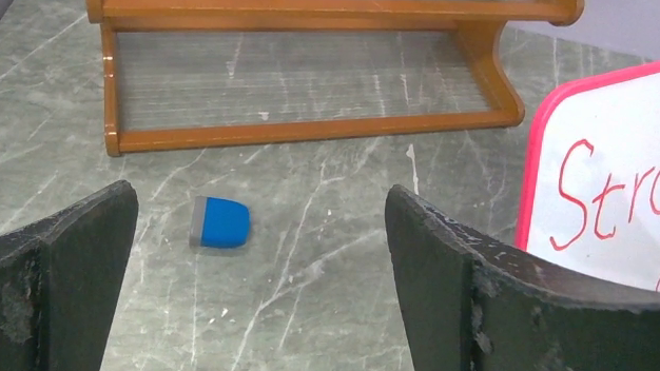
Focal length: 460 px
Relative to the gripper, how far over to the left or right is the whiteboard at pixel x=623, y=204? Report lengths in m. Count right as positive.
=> 0.23
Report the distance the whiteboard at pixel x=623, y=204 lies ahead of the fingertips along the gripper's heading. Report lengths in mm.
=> 75
